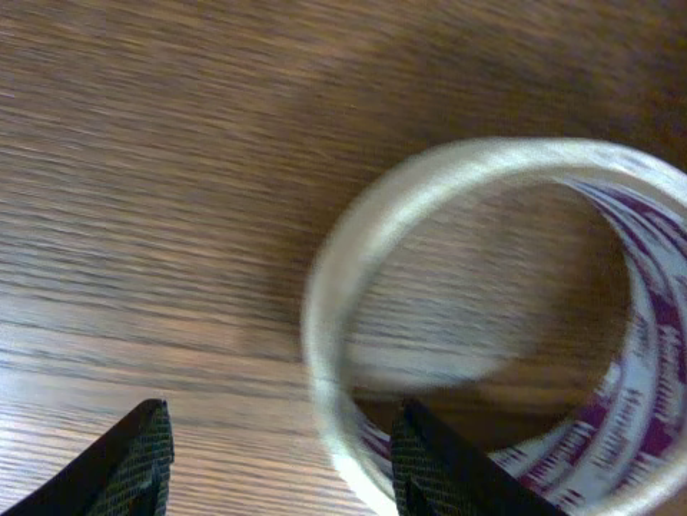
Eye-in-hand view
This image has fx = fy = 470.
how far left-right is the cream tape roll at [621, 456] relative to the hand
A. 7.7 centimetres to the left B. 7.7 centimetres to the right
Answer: B
